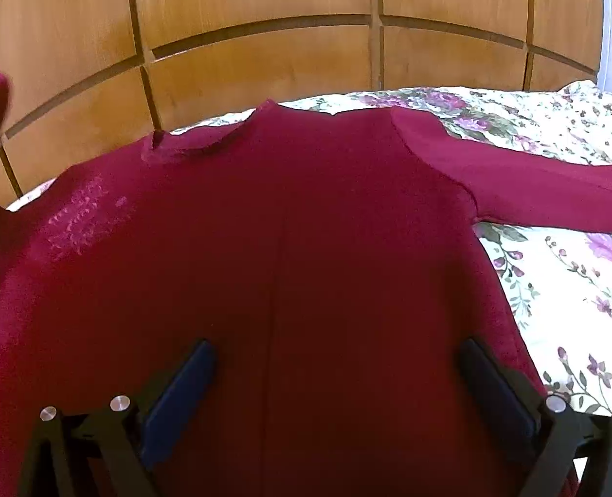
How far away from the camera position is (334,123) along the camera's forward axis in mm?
235

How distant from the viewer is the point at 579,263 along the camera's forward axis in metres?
0.123

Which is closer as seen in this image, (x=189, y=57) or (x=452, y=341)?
(x=452, y=341)

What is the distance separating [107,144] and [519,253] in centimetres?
59.2

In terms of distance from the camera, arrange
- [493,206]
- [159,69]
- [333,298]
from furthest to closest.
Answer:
[159,69] > [493,206] > [333,298]

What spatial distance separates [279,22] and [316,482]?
0.523 m

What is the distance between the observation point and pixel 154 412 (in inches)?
2.59

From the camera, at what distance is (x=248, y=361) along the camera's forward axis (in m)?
0.106

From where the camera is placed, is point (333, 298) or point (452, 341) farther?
point (333, 298)

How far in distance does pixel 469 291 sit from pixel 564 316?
5.8 centimetres

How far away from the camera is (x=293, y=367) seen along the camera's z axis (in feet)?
0.335

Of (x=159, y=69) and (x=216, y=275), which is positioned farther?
(x=159, y=69)

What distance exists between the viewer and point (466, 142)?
217 millimetres

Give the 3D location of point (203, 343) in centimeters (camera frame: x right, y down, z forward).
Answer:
(-3.8, 3.4, 10.2)

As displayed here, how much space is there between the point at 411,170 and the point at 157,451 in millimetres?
188

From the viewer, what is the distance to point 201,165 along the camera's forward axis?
224mm

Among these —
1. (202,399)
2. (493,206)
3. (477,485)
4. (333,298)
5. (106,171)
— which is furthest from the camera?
(106,171)

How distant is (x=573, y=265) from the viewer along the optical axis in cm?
12.3

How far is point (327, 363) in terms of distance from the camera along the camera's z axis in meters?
0.101

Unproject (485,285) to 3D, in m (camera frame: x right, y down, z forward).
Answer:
(0.075, 0.015, 0.109)

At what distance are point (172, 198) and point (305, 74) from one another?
0.360 metres

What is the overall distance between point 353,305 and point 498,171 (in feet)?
0.448

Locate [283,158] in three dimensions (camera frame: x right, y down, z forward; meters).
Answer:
(-0.017, -0.064, 0.205)
